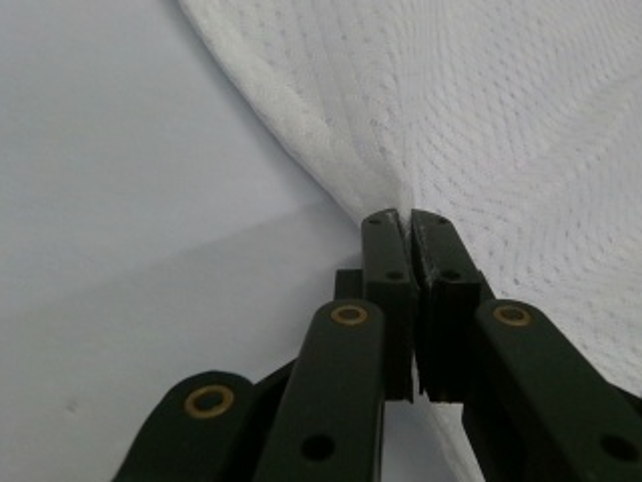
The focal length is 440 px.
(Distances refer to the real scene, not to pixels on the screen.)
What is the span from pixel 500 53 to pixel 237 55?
11.2 cm

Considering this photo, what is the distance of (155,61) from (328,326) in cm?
10.8

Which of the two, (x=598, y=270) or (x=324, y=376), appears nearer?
(x=324, y=376)

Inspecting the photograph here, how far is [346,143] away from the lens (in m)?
0.132

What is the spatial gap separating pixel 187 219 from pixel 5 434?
6.2cm

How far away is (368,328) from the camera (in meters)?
0.071

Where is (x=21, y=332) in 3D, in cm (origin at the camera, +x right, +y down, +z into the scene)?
(-6.9, 2.1, 10.7)

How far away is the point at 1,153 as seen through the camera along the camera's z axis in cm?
11.9

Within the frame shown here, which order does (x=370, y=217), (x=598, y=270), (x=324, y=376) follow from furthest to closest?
(x=598, y=270)
(x=370, y=217)
(x=324, y=376)

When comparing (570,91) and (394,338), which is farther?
(570,91)

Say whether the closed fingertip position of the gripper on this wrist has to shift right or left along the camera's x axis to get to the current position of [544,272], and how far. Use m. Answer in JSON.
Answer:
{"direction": "right", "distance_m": 0.057}

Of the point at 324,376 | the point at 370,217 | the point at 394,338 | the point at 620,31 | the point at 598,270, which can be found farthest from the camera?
the point at 620,31

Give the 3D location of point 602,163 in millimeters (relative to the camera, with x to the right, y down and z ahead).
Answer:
(117, -32, 170)

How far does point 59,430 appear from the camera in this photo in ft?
0.339

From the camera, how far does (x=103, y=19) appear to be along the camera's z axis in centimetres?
13.8

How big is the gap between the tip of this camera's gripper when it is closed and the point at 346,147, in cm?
3.9

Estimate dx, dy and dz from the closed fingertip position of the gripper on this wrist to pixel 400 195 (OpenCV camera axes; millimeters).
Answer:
(4, -15, 18)

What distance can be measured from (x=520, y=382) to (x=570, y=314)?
0.099 meters

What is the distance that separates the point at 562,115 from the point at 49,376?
19.9cm

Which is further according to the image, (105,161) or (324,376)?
(105,161)

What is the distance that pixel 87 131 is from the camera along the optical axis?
0.412 ft

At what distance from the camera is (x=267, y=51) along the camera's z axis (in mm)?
136

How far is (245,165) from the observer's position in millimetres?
135

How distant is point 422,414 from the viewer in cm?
10.8

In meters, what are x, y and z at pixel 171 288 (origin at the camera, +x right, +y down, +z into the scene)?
(-0.039, 0.012, 0.118)

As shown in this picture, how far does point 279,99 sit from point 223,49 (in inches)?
0.93

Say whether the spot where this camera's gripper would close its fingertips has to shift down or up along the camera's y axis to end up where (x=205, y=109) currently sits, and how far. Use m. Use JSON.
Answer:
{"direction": "up", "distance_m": 0.042}
